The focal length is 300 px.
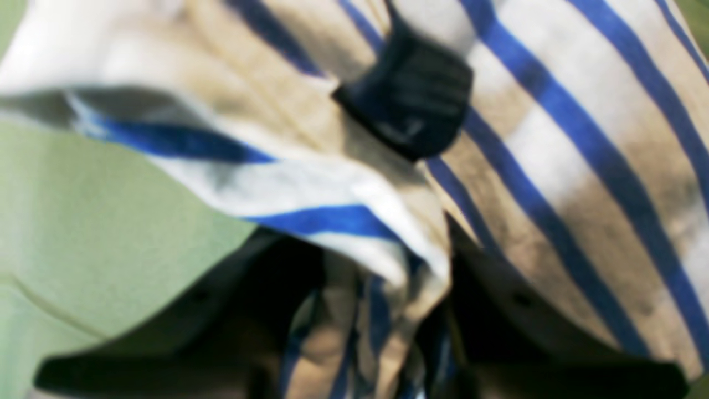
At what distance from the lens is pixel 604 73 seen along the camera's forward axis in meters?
0.104

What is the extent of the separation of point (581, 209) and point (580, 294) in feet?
0.102

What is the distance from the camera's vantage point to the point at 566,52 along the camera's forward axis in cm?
10.6

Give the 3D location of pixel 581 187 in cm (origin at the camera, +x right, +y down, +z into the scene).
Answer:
(7.9, -0.5, 10.7)

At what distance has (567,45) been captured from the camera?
10.6 centimetres

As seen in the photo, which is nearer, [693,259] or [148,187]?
[693,259]

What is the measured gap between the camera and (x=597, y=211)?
106mm

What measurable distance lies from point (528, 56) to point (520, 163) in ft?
0.127

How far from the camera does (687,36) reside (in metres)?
0.106

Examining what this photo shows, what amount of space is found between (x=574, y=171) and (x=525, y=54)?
46 mm

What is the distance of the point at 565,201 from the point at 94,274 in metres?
0.220

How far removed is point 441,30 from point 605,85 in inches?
2.39

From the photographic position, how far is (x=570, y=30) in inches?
4.16

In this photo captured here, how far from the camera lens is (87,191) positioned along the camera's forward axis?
0.504ft

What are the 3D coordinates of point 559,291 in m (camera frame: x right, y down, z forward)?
(0.073, 0.032, 0.109)

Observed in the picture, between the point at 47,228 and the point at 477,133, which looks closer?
the point at 477,133

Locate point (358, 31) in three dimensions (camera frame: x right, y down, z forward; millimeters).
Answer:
(-1, -64, 113)

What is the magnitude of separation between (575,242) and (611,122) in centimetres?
4.4

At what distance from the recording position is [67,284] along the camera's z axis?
0.517ft

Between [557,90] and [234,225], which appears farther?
[234,225]

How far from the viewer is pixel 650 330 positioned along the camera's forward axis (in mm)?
104
